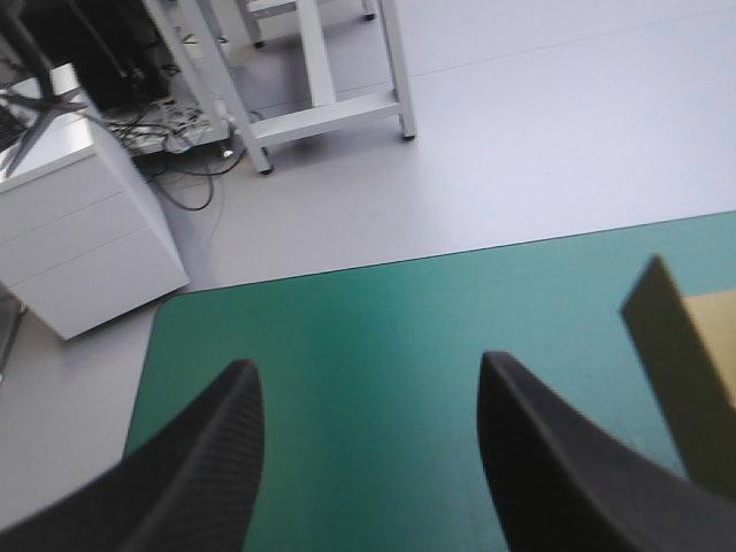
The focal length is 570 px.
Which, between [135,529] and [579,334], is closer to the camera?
[135,529]

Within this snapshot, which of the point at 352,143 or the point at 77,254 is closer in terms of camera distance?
the point at 77,254

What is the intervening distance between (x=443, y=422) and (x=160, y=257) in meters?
1.33

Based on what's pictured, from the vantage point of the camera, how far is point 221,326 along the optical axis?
0.69 meters

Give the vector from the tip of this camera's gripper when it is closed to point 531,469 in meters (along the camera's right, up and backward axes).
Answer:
(0.024, -0.002, 0.033)

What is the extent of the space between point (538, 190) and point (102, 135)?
4.188 feet

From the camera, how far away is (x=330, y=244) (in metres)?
1.74

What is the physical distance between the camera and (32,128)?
139.9 centimetres

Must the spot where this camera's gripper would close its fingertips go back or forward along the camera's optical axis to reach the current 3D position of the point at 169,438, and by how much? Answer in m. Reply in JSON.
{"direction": "back", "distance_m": 0.033}

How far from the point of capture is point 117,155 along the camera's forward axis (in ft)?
5.57

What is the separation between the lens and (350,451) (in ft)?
1.84

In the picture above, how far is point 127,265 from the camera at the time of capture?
5.471 ft

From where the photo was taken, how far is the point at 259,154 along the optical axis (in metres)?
1.98

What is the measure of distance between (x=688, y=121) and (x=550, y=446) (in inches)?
79.24

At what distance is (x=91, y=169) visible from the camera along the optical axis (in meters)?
1.44

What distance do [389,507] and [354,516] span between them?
3.2cm

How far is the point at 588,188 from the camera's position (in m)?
1.69

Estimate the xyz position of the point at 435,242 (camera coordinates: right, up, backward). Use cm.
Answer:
(21.0, 1.6, -166.1)

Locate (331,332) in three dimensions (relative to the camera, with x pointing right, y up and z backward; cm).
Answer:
(-3.7, -9.8, -65.4)

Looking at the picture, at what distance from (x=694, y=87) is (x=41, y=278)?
2.09m

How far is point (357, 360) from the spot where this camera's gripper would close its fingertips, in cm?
51.3

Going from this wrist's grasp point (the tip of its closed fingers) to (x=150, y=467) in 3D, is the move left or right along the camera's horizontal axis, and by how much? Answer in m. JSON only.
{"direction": "left", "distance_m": 0.031}

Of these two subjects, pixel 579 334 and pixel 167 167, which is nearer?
pixel 579 334

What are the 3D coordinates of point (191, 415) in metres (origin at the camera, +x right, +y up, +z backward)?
(-0.028, -0.027, -0.093)

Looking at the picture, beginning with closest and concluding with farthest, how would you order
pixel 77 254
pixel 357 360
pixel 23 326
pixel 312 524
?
pixel 312 524 < pixel 357 360 < pixel 77 254 < pixel 23 326

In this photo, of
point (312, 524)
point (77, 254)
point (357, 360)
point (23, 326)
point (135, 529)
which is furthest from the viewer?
point (23, 326)
